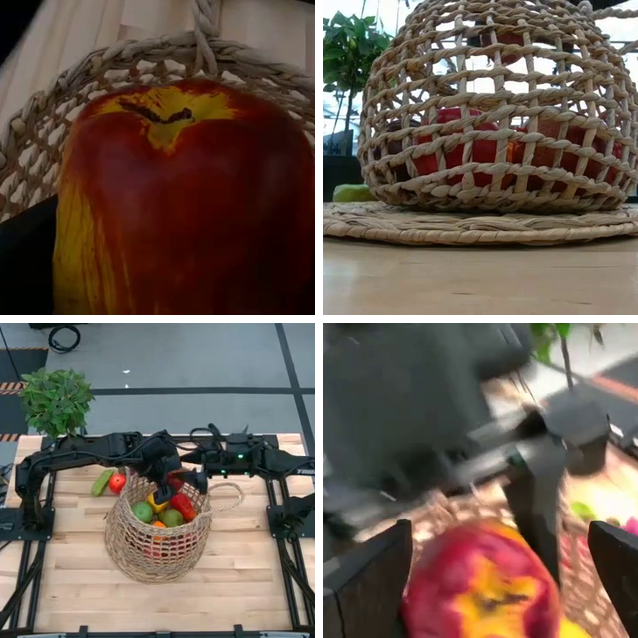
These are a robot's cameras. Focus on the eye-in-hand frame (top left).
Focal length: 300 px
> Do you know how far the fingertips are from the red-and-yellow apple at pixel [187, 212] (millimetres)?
Roughly 48 millimetres.
